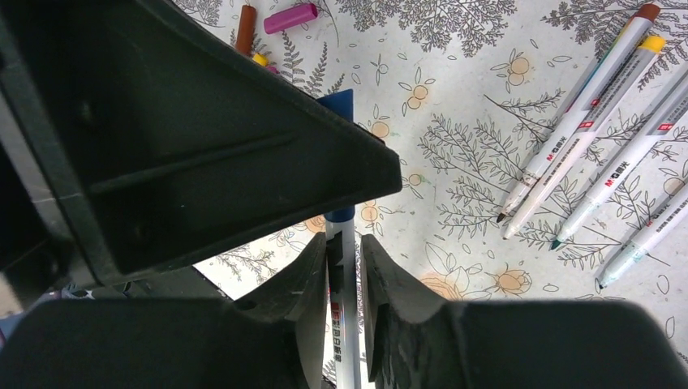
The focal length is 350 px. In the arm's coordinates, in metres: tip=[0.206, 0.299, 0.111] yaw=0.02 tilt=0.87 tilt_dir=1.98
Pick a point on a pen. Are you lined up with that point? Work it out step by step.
Pen: pixel (631, 72)
Going straight down, the gripper lands at: (408, 212)
Error right in the picture: about 0.120 m
Error up in the picture: about 0.081 m
Picture right, in the arm's axes = (cos(yaw), sin(yaw)) = (cos(0.02), sin(0.02)) = (1.000, 0.020)
Picture up, in the arm's axes = (-sin(yaw), cos(yaw)) = (-0.020, 1.000)
Move = error right * picture right + error up * picture up = 0.120 * (1.000, 0.020) + 0.081 * (-0.020, 1.000) = (0.118, 0.083) m
Target = tip + move = (0.206, 0.299) + (0.118, 0.083) = (0.324, 0.382) m
Distance to move = sqrt(0.118^2 + 0.083^2) = 0.144 m
Lined up (within 0.02 m)? 0.144 >= 0.02, so no
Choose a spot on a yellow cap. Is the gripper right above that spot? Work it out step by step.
Yellow cap: pixel (653, 44)
Going straight down, the gripper lands at: (408, 212)
Error right in the picture: about 0.128 m
Error up in the picture: about 0.093 m
Picture right, in the arm's axes = (cos(yaw), sin(yaw)) = (cos(0.02), sin(0.02)) = (1.000, 0.020)
Picture up, in the arm's axes = (-sin(yaw), cos(yaw)) = (-0.020, 1.000)
Move = error right * picture right + error up * picture up = 0.128 * (1.000, 0.020) + 0.093 * (-0.020, 1.000) = (0.126, 0.096) m
Target = tip + move = (0.206, 0.299) + (0.126, 0.096) = (0.332, 0.395) m
Distance to move = sqrt(0.126^2 + 0.096^2) = 0.158 m
Lined up (within 0.02 m)? 0.158 >= 0.02, so no
